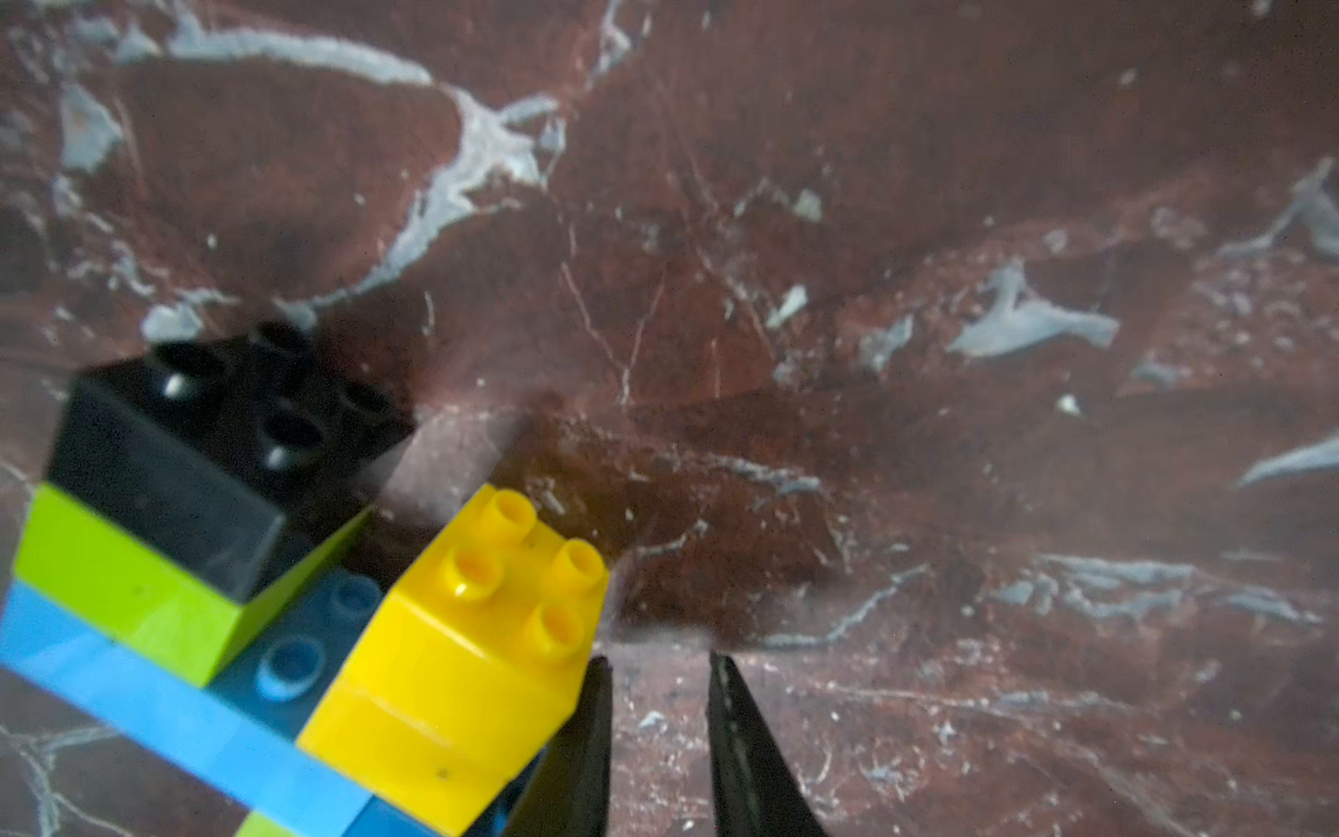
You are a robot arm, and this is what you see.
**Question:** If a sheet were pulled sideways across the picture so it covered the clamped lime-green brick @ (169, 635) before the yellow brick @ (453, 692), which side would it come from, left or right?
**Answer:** left

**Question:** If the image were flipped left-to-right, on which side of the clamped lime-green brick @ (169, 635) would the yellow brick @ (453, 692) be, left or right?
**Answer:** left

